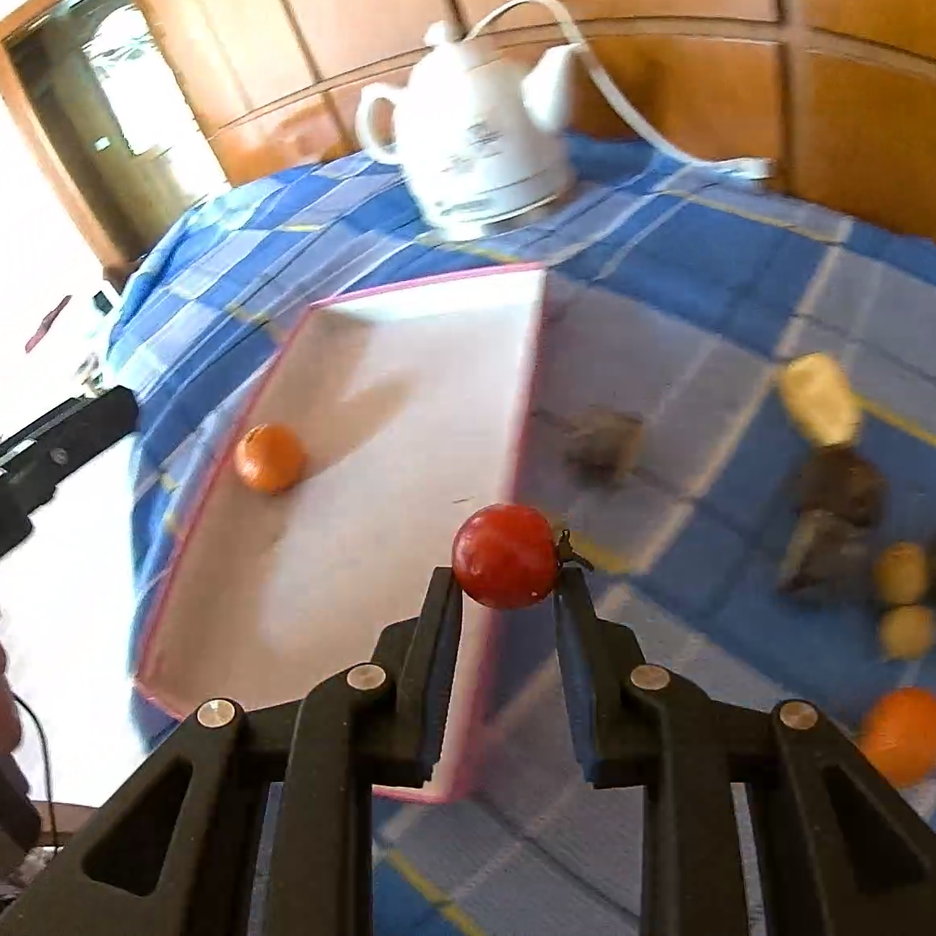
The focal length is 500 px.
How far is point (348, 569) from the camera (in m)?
0.233
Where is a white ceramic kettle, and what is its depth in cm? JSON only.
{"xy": [481, 151], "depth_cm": 34.6}
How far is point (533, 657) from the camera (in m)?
0.189
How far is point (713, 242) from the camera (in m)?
0.326
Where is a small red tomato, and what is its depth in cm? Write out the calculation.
Position in the image: (507, 554)
Edge pixels: (472, 514), (546, 597)
Size in pixels = √((546 - 472)² + (597 - 514)²) = 111 px
Actual size ≈ 2.5 cm
Distance = focal length × actual size / size in pixels = 500 × 2.5 / 111 = 11.3 cm
